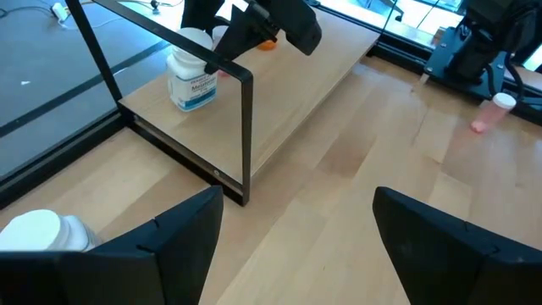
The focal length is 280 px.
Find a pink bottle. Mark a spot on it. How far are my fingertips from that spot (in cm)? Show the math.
Where the fingertips would meet: at (298, 202), depth ~ 11.0 cm
Pink bottle: at (494, 110), depth ~ 40.1 cm
Forward = object depth - fingertip depth = 40.1 - 11.0 = 29.1 cm
Right of the fingertips ~ 31.6 cm
Down from the fingertips ~ -8.5 cm
Straight-line distance = sqrt(forward**2 + right**2 + down**2) = sqrt(29.1**2 + 31.6**2 + (-8.5)**2) = 43.8 cm
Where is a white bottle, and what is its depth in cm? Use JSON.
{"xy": [190, 84], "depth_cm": 29.5}
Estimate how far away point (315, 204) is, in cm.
32.5
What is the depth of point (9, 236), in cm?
19.4
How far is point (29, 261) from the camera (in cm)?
3.5
